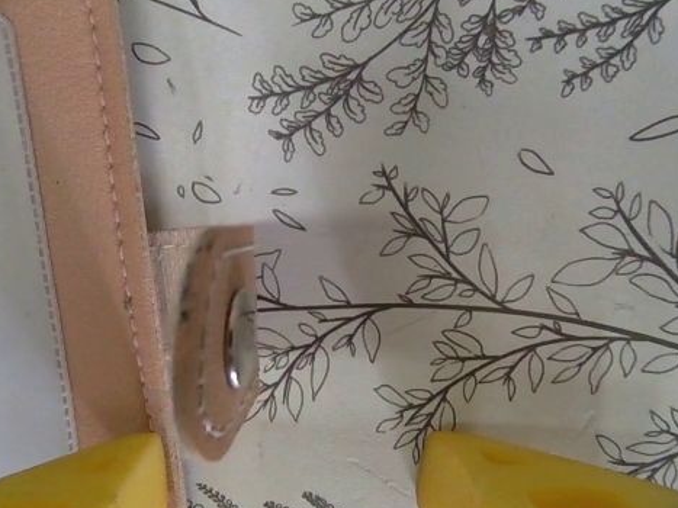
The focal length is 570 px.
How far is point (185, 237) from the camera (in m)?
0.092
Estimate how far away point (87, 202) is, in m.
0.088
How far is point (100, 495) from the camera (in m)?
0.071
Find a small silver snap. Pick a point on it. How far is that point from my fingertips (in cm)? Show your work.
Where the fingertips would meet: at (300, 460), depth ≈ 9.3 cm
Small silver snap: at (241, 362), depth ≈ 9.3 cm
Ahead = object depth - fingertip depth = 9.3 - 9.3 = 0.0 cm
Right of the fingertips ≈ -1.0 cm
Down from the fingertips ≈ -1.6 cm
Straight-line distance = sqrt(ahead^2 + right^2 + down^2) = sqrt(0.0^2 + (-1.0)^2 + (-1.6)^2) = 1.9 cm
